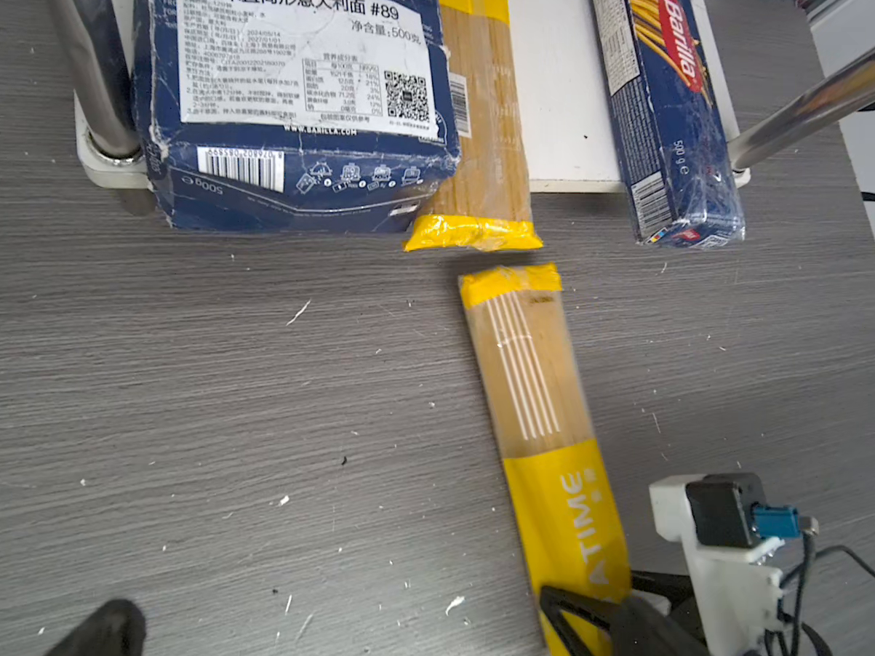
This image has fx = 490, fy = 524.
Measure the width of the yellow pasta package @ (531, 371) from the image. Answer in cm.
That'd be about 6.5 centimetres.
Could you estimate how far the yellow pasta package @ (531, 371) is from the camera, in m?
It's about 0.335 metres away.
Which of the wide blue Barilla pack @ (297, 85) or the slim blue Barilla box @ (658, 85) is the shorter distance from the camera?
the wide blue Barilla pack
